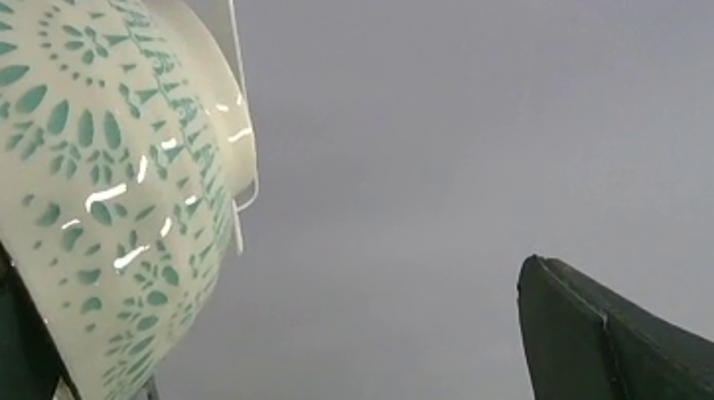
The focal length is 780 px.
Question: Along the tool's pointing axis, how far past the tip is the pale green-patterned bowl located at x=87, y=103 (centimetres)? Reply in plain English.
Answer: Along the tool axis, the pale green-patterned bowl located at x=87, y=103 sits beyond the tool tip by 1.2cm.

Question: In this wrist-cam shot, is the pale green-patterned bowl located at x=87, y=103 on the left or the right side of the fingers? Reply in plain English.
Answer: Horizontally, the pale green-patterned bowl located at x=87, y=103 is offset from the gripper to the left.

